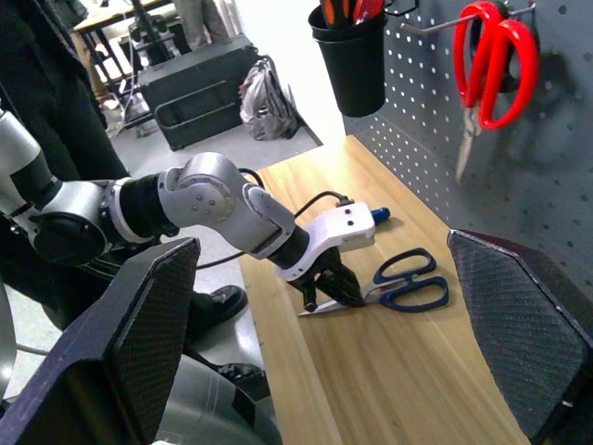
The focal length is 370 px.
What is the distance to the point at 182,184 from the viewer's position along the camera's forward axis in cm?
32.1

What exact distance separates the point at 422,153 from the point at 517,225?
0.552 ft

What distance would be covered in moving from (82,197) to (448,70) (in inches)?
14.26

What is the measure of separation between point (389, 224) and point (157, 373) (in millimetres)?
471

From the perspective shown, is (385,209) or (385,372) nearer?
(385,372)

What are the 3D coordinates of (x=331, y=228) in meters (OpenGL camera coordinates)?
(0.041, -0.006, -0.378)

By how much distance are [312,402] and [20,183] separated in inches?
13.07

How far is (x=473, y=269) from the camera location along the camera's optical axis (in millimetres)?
91

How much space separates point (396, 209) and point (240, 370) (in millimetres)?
727

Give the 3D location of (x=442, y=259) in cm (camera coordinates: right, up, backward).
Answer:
(18.5, -4.5, -44.5)

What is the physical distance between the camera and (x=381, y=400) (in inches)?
13.36

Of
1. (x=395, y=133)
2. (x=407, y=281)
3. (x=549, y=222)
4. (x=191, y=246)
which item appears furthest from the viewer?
(x=395, y=133)

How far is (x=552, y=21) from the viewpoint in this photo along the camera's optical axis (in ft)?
0.746

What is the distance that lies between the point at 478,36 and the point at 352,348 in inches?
12.01

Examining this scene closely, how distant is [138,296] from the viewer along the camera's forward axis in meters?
0.069

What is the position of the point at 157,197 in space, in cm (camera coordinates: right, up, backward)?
(-12.1, 2.2, -33.1)

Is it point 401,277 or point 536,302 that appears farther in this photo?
point 401,277

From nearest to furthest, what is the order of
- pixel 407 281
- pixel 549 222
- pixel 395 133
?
pixel 549 222 < pixel 407 281 < pixel 395 133

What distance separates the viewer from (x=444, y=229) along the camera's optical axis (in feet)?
1.582

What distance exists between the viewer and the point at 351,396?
1.148 feet

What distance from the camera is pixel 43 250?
33.3 cm

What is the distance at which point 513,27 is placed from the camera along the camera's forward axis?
230 mm

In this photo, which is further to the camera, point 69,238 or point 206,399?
point 206,399
